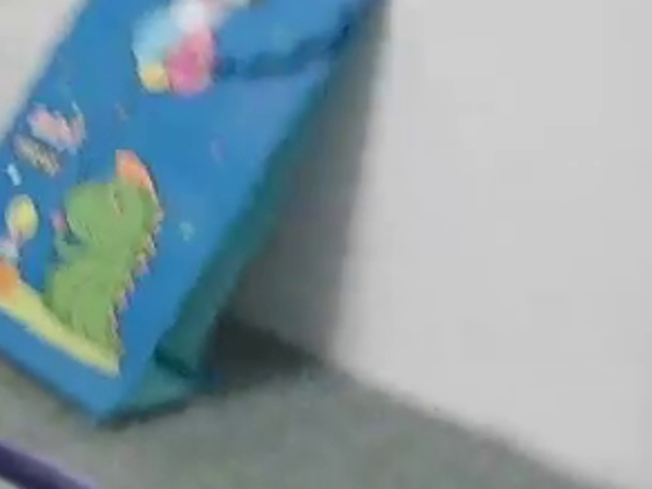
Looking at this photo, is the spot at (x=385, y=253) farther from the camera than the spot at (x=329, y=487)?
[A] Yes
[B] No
[A]
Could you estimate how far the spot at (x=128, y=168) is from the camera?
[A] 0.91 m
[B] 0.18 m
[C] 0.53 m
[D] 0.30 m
[C]
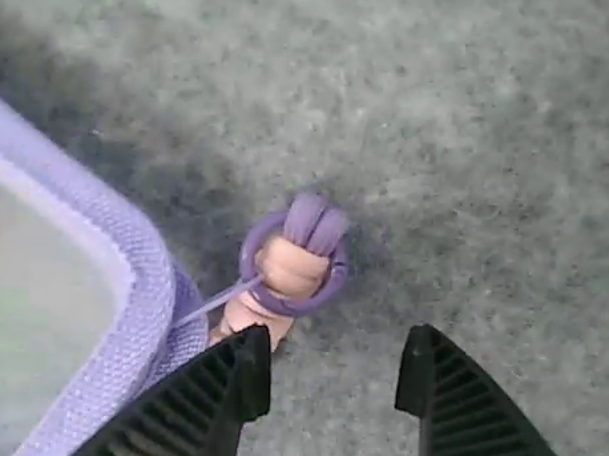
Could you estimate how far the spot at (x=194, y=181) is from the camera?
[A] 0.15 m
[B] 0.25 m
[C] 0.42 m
[A]
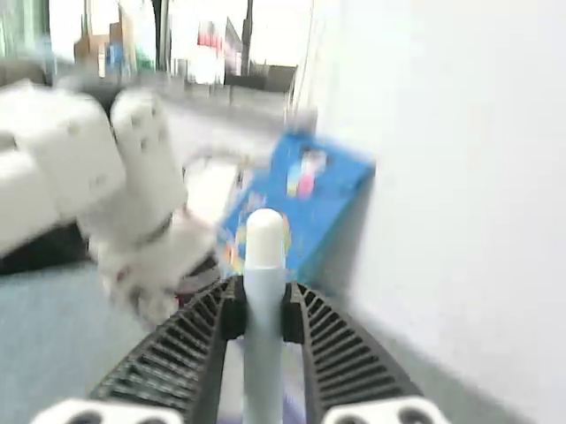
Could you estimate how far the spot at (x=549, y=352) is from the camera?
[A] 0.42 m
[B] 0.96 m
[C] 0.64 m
[A]
